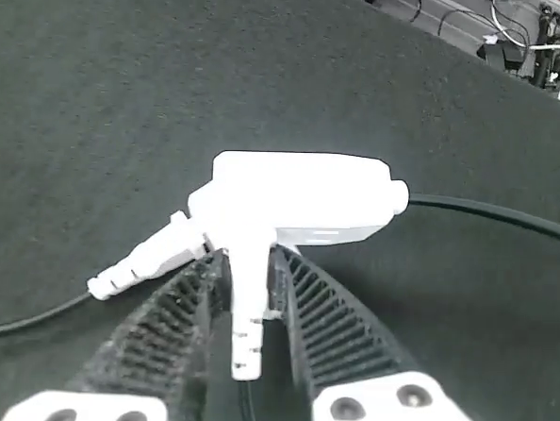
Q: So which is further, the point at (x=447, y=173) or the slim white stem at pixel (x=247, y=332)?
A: point at (x=447, y=173)
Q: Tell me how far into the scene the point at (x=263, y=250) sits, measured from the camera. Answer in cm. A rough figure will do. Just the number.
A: 12
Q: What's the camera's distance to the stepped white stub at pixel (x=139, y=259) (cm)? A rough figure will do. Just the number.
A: 14
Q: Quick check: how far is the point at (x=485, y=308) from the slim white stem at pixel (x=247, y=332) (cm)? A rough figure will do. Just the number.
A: 10
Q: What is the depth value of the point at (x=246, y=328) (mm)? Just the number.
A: 124
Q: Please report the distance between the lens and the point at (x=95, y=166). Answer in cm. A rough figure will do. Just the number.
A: 17
